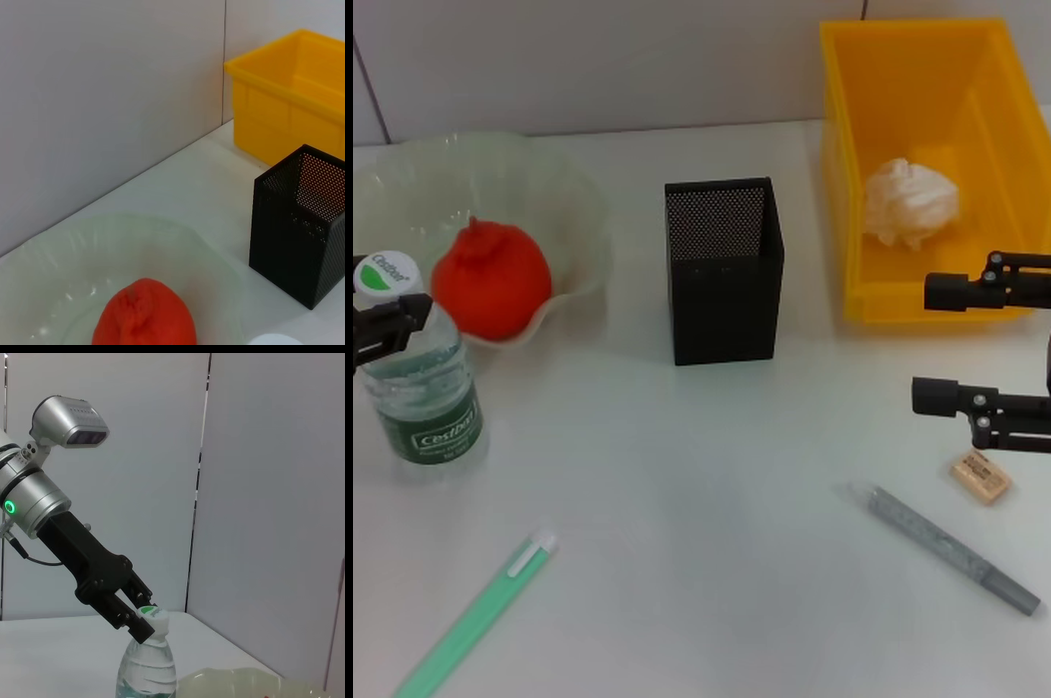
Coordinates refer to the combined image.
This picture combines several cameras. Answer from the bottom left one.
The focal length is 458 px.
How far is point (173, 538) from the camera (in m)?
0.991
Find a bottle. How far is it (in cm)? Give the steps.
Position in the image: (147, 676)
Endpoints: (121, 660), (174, 663)
Size in the image = sqrt((174 - 121)^2 + (663 - 660)^2) = 53 px
Real size: about 5.4 cm
Distance from the camera = focal length * real size / size in the image = 458 * 5.4 / 53 = 46.7 cm
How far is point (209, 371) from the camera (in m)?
0.937
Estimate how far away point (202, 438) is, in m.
0.960
